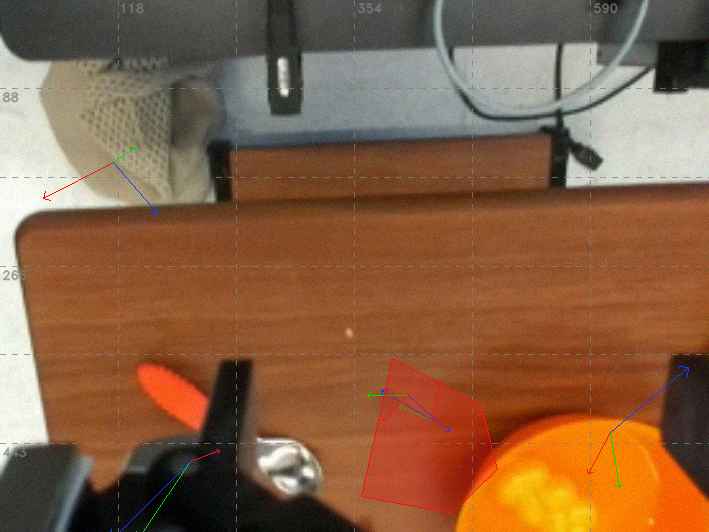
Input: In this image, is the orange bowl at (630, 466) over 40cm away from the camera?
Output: yes
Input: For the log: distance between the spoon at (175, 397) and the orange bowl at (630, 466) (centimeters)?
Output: 29.4cm
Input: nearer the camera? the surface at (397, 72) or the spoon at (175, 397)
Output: the spoon at (175, 397)
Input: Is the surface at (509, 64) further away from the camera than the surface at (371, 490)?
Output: yes
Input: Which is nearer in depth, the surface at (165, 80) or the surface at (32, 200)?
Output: the surface at (165, 80)
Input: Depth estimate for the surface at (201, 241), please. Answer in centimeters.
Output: 43.3cm
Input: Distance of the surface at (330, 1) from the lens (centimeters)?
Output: 45.3cm
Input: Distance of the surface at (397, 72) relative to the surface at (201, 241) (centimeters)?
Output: 79.0cm
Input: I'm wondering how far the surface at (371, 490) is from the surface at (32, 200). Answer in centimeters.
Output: 92.9cm
